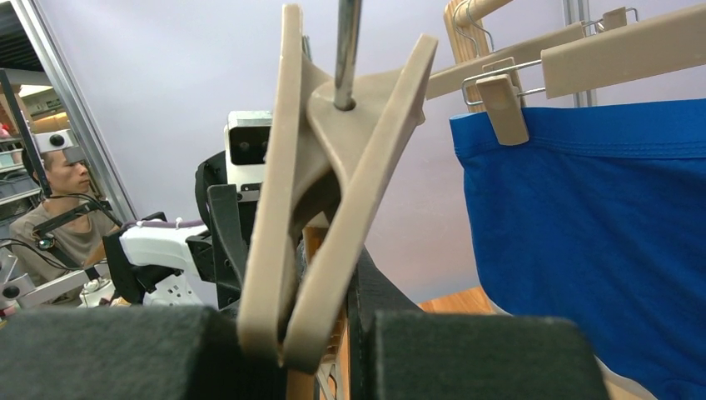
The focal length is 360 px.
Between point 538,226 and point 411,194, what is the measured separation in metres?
0.546

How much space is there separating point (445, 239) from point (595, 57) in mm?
671

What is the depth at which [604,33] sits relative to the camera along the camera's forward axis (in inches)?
7.40

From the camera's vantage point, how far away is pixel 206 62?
72.1 cm

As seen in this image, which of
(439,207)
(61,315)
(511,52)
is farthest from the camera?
(439,207)

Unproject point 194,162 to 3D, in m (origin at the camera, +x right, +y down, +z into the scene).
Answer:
(-0.337, -0.078, 0.773)

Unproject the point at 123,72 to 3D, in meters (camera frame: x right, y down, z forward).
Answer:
(-0.462, -0.257, 0.724)

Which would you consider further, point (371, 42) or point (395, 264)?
point (395, 264)

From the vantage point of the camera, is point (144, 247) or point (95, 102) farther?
point (95, 102)

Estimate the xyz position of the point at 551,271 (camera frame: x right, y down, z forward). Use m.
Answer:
(0.149, 0.054, 0.263)

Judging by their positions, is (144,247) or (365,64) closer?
(144,247)

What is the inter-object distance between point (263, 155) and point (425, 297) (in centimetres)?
67.9

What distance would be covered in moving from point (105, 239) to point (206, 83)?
370 millimetres

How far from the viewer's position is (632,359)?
244 millimetres

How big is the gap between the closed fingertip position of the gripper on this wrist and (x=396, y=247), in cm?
70.1

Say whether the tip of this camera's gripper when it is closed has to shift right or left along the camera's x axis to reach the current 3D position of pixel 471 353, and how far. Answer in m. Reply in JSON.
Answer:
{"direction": "right", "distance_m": 0.016}

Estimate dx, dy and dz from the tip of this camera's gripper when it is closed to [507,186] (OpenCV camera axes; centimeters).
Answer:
(12.1, -2.8, 11.2)

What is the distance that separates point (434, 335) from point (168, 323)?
2.4 cm

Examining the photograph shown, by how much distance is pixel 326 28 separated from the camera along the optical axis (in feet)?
2.303

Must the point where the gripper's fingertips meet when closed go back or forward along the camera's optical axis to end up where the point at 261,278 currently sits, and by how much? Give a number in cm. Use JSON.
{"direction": "back", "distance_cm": 9.2}

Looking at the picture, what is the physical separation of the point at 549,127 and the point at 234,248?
0.224 meters

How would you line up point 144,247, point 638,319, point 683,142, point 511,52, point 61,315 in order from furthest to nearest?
point 144,247, point 511,52, point 638,319, point 683,142, point 61,315

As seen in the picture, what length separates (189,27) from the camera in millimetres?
703

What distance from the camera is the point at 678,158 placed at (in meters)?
0.183

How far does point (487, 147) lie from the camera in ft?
0.834

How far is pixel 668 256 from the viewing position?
0.206m

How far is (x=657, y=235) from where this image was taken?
0.207 m
